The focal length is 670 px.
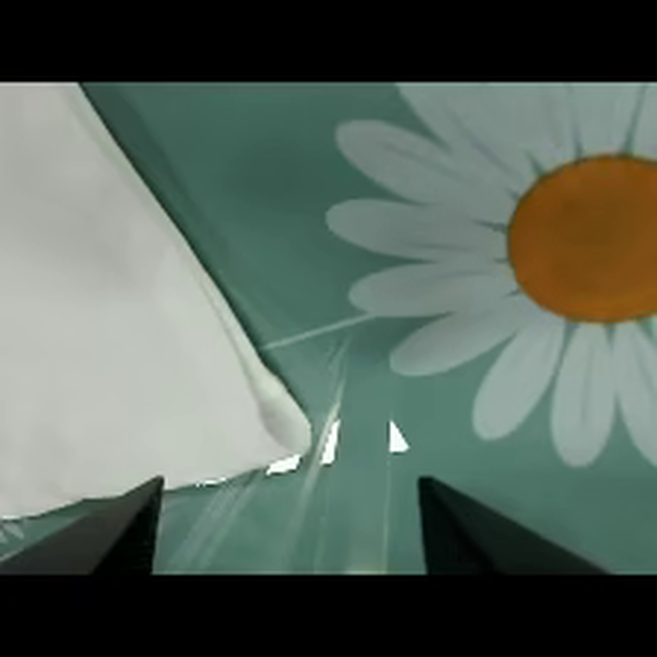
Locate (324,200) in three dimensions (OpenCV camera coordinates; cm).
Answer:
(1.0, -4.4, 18.0)

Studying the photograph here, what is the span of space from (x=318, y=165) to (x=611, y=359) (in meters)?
0.09

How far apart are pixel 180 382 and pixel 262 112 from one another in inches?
4.13

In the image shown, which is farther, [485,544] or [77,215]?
[77,215]

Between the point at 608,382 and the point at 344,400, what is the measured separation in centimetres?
7.8

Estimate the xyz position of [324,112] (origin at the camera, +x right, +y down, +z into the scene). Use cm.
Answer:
(1.0, -6.2, 16.6)

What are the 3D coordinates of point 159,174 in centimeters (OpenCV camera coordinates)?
(-3.7, -5.6, 19.7)

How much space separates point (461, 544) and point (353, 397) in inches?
2.62

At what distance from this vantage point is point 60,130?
201mm

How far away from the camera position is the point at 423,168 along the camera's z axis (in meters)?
0.16

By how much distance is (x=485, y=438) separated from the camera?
0.20 m

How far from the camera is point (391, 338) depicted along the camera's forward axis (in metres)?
0.20

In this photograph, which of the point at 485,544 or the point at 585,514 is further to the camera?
the point at 585,514

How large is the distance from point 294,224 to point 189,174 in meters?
0.03

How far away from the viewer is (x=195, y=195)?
19.5 centimetres

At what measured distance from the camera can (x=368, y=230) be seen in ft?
0.59

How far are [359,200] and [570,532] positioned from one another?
12.5 centimetres

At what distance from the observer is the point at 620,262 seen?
0.516 feet

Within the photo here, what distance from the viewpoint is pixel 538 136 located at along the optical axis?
14.9 centimetres

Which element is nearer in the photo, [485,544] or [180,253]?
[485,544]

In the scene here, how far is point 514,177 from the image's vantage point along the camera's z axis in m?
0.16
